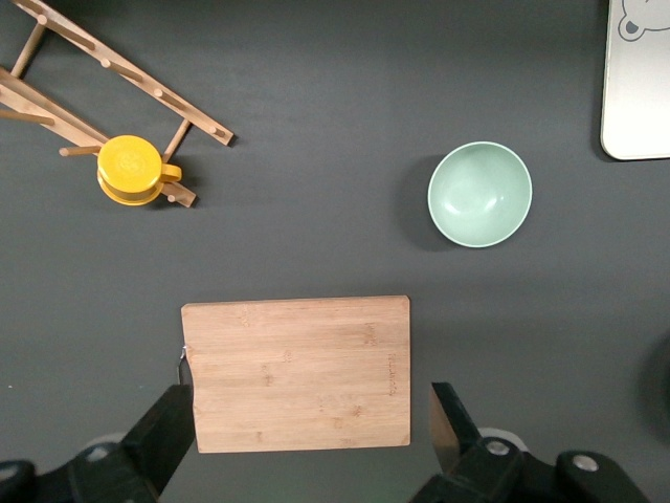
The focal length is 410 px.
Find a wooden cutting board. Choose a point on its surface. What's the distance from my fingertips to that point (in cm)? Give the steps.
Where the fingertips would meet: at (312, 409), depth ≈ 16.4 cm
Wooden cutting board: at (294, 374), depth ≈ 60.5 cm
Ahead = object depth - fingertip depth = 60.5 - 16.4 = 44.1 cm
Right of the fingertips ≈ -5.4 cm
Down from the fingertips ≈ 11.5 cm
Straight-line distance = √(ahead² + right² + down²) = √(44.1² + (-5.4)² + 11.5²) = 45.9 cm
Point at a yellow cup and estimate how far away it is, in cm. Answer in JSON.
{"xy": [133, 173], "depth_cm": 46.0}
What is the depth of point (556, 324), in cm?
60.8
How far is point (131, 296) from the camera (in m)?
0.595
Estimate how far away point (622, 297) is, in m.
0.602
